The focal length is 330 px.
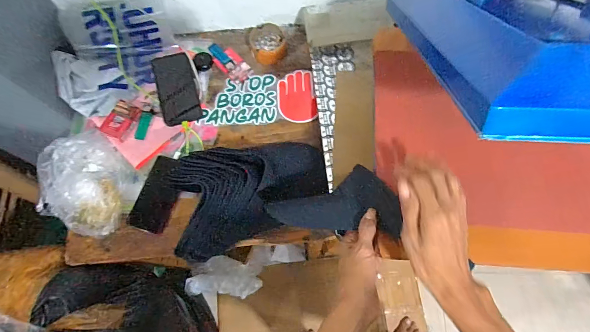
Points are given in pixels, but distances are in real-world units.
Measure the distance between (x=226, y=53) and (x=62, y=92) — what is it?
1.220 ft

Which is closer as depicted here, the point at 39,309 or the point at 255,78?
the point at 39,309

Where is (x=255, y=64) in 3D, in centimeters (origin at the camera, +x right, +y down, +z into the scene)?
(-9.9, -25.4, 82.0)

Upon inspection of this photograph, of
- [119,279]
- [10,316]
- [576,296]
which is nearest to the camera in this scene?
[10,316]

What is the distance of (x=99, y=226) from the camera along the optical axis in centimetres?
63.4

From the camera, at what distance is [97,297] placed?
64.4 centimetres

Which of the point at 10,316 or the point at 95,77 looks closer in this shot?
the point at 10,316

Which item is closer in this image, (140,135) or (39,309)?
(39,309)

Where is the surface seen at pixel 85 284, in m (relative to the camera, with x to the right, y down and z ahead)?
(-0.397, 0.225, 0.632)

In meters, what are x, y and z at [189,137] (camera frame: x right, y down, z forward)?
(-0.226, -0.062, 0.704)

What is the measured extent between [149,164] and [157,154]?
0.086 feet

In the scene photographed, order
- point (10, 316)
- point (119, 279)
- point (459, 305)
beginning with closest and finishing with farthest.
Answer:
1. point (459, 305)
2. point (10, 316)
3. point (119, 279)

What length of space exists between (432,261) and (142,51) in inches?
29.79

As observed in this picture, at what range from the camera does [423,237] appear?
35.6cm

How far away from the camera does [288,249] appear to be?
1.318 metres

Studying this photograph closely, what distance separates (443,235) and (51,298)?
64.7cm

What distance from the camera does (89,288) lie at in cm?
63.5

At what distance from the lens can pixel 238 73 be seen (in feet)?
2.512

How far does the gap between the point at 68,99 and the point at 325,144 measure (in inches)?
23.00

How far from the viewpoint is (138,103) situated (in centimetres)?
74.1

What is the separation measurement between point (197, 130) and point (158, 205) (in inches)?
6.95

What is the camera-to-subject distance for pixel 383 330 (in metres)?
1.228

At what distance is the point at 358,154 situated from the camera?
2.139 ft
